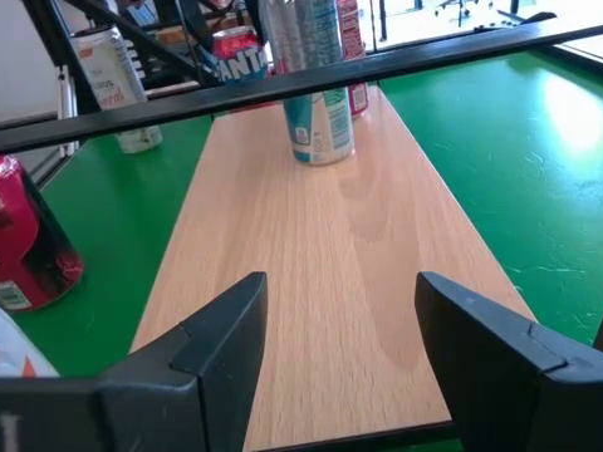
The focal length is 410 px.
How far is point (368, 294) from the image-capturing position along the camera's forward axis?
0.215 meters

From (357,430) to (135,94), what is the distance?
53.1cm

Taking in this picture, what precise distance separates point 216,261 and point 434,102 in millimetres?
394

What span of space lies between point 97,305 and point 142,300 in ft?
0.133

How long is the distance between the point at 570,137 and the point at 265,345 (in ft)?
1.251

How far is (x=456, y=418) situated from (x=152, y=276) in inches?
11.46

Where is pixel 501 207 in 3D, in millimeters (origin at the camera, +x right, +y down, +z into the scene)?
(165, -15, 328)

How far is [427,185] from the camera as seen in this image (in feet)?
0.946

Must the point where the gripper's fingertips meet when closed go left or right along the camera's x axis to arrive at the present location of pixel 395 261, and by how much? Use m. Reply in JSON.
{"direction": "right", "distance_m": 0.040}

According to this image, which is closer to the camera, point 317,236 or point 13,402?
point 13,402

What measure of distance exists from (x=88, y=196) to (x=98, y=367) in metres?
0.271

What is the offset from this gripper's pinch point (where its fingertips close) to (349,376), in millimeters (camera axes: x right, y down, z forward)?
(7, 48, 70)

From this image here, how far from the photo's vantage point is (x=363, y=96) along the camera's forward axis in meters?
0.424

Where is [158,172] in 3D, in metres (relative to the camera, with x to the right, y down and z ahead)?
(-0.172, -0.065, 0.497)

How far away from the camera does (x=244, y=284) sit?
3.74 inches

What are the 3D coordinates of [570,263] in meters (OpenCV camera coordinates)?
(0.183, 0.025, 0.267)

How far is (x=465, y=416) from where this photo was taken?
0.080 meters

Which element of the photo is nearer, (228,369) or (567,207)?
(228,369)

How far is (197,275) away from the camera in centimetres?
25.1

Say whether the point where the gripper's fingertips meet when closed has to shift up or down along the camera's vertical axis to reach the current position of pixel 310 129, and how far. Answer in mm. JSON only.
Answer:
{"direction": "up", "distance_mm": 98}

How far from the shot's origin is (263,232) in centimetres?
27.8

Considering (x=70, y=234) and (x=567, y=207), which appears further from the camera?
(x=70, y=234)

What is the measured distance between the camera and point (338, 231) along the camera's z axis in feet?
0.867

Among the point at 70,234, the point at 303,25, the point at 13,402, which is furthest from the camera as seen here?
the point at 70,234

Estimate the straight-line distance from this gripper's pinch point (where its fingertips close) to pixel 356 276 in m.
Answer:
0.120

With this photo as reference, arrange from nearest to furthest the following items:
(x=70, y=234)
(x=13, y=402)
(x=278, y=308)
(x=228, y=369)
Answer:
(x=13, y=402) < (x=228, y=369) < (x=278, y=308) < (x=70, y=234)

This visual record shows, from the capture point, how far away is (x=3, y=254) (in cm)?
29.3
